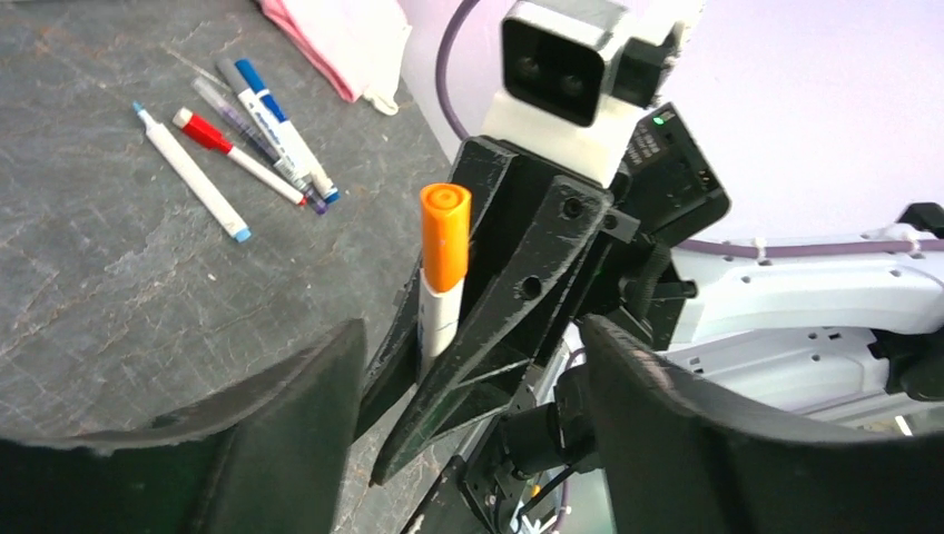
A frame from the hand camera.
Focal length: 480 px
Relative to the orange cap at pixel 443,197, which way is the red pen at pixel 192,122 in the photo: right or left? left
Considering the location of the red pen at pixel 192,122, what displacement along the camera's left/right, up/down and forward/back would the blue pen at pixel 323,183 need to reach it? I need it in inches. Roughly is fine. left 3 / up 1 / back 4
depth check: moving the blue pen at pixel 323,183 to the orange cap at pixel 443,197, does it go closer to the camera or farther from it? closer
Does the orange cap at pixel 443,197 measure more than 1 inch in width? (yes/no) no
